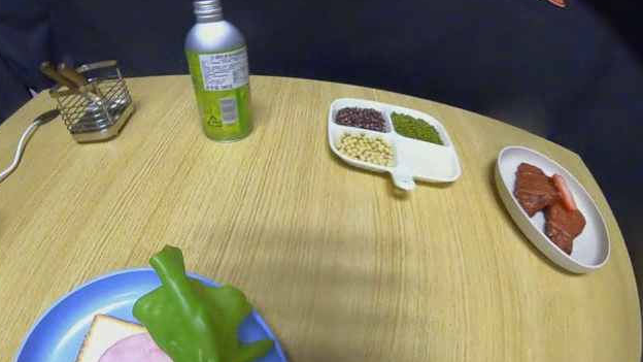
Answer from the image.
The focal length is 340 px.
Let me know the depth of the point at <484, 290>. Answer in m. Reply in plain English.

From where the picture was taken, the point at <484, 290> is about 0.28 m away.

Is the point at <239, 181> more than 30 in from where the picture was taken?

nope

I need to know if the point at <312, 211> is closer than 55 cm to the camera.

yep

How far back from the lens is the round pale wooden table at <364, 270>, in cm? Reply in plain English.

Along the camera's viewing axis, the round pale wooden table at <364, 270> is 28 cm out.

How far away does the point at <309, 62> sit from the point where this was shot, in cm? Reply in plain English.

From the lens, the point at <309, 62> is about 62 cm away.

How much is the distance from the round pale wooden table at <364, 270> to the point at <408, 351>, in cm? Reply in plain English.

The Euclidean distance from the round pale wooden table at <364, 270> to the point at <408, 351> measures 9 cm.

